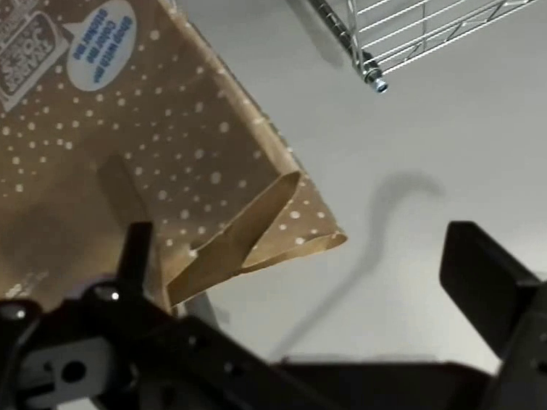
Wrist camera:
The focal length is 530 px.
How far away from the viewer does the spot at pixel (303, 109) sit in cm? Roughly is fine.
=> 87
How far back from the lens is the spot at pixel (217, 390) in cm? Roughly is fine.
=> 8
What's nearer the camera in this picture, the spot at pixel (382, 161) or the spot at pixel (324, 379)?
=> spot at pixel (324, 379)
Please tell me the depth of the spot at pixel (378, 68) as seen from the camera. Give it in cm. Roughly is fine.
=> 76
